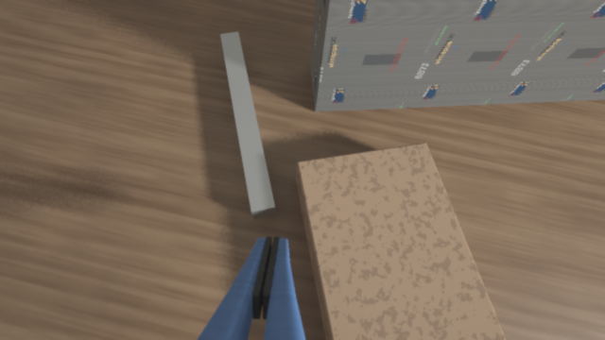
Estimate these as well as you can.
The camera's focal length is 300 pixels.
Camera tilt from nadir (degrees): 25°
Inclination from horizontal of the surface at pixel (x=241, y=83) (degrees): 0°
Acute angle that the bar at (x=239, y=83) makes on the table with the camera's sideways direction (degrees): 77°
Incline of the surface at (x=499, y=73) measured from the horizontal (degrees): 90°
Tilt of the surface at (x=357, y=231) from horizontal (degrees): 0°
